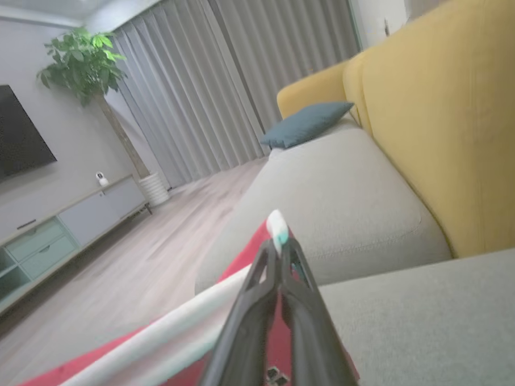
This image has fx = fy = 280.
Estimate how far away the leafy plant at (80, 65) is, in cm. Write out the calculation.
True size ≈ 79.7 cm
Edge pixels: (43, 84), (114, 50)
Size in the image = sqrt((114 - 43)^2 + (84 - 50)^2) = 79 px
Depth = focal length * true size / size in the image = 280 * 79.7 / 79 = 282.5 cm
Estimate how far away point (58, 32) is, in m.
2.983
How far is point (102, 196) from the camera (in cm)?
258.0
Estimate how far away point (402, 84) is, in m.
0.601
